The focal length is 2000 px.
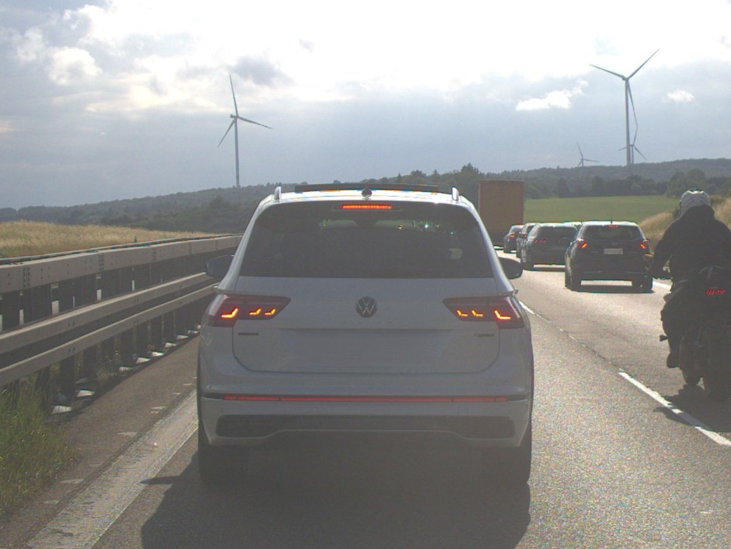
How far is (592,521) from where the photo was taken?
1006 cm

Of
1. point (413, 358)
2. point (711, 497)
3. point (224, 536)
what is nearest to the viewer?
point (224, 536)

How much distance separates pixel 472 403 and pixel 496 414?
139 millimetres

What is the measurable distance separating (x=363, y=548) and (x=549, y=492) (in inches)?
72.5

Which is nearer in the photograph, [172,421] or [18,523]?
[18,523]

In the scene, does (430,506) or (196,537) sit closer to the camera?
(196,537)

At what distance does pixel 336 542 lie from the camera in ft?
31.4

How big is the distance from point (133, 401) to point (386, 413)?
6.69 m

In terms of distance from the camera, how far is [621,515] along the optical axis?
10294mm

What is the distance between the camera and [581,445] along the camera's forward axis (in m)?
13.3

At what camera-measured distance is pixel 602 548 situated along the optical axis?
9.24 meters

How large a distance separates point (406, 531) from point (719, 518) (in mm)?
1599

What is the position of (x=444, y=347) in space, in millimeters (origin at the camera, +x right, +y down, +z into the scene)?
(403, 369, 10179)

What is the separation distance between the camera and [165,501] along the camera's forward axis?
10.6 metres

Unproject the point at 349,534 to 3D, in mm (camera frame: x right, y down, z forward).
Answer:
(-77, 1253, 9713)

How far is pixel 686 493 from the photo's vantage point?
36.2 ft

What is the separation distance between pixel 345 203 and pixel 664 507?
2.30 m

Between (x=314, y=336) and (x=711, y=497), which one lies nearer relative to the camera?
(x=314, y=336)

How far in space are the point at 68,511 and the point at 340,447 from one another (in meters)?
1.43

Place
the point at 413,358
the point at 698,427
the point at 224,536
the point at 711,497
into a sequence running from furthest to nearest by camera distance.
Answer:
the point at 698,427 > the point at 711,497 > the point at 413,358 > the point at 224,536

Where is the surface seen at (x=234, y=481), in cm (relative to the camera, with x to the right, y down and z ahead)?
(-69, 108, 1056)

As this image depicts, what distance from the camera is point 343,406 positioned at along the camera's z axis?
1023cm

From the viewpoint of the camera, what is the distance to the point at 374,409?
10.0 m
